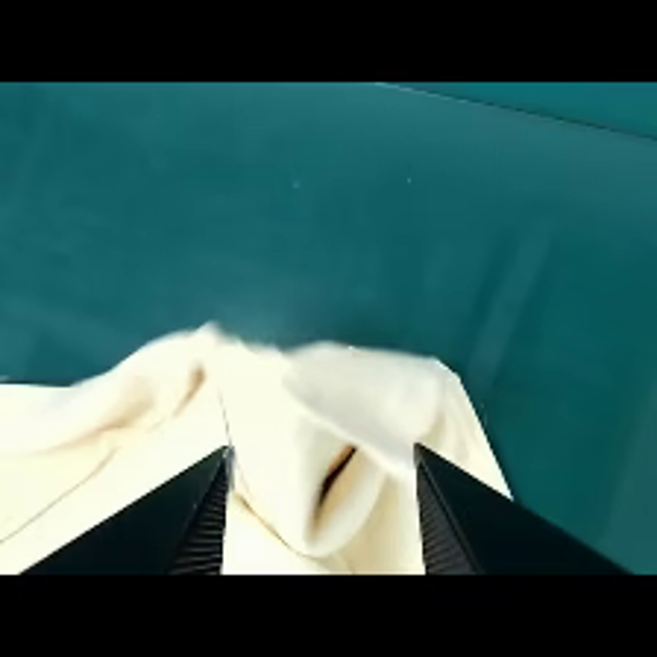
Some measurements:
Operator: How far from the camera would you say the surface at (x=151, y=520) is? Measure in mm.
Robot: Somewhere near 123 mm.
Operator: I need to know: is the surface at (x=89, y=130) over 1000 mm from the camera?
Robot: No.
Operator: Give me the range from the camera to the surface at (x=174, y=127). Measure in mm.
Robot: Looks like 427 mm.
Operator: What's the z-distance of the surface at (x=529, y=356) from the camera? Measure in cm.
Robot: Somewhere near 35.8 cm.
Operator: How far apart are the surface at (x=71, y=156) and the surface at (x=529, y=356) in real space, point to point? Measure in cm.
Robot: Around 31.1 cm.
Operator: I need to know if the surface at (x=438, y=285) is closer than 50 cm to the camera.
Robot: Yes.
